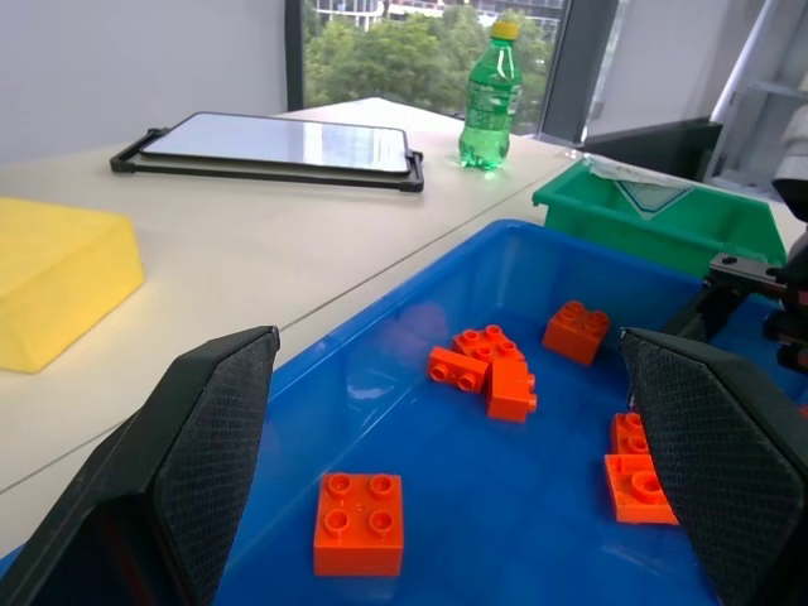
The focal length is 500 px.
the orange brick at <360, 511> measured width: 3.0 cm
